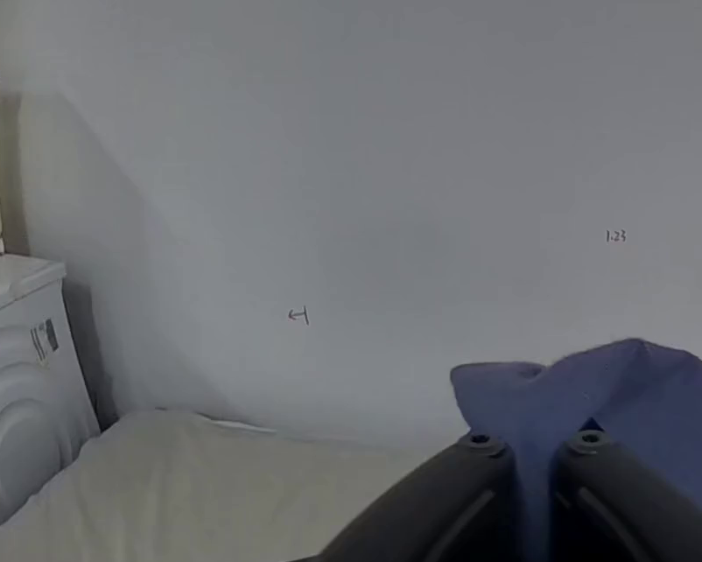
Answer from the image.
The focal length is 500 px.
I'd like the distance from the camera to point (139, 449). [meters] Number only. 1.019
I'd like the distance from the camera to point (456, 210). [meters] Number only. 0.905
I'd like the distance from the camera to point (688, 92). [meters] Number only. 0.722
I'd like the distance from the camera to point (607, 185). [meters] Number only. 0.821
